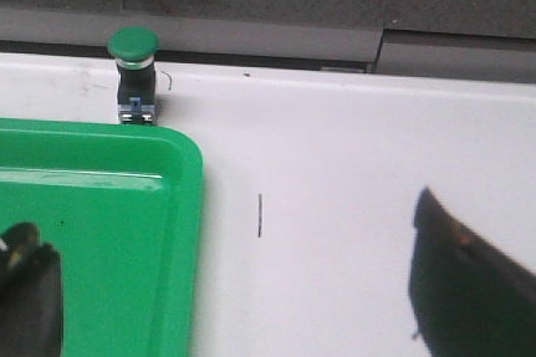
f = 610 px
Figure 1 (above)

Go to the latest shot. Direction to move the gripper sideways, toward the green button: left.
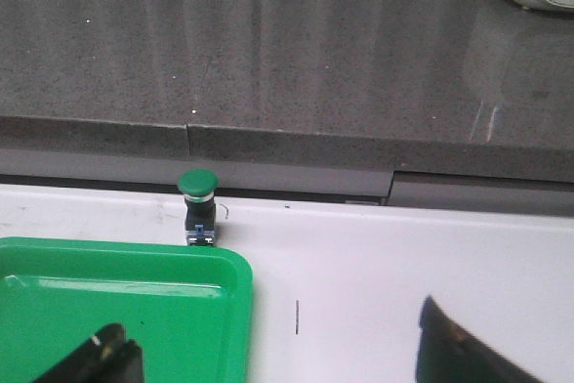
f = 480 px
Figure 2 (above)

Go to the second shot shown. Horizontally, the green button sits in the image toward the left.
